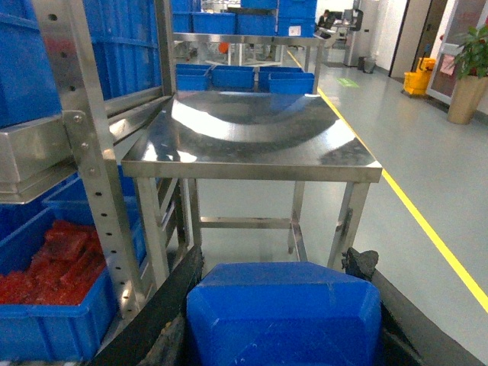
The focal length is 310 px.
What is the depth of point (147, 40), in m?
1.03
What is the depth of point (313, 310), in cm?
6.3
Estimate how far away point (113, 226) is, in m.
0.65
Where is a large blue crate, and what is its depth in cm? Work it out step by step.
Pixel: (302, 313)
Opposite edges: (187, 314), (380, 314)
Span in the image = 380 - 187 = 193 px
Actual span ≈ 4.3 cm
Depth = focal length × actual span / span in the image = 310 × 4.3 / 193 = 6.9 cm
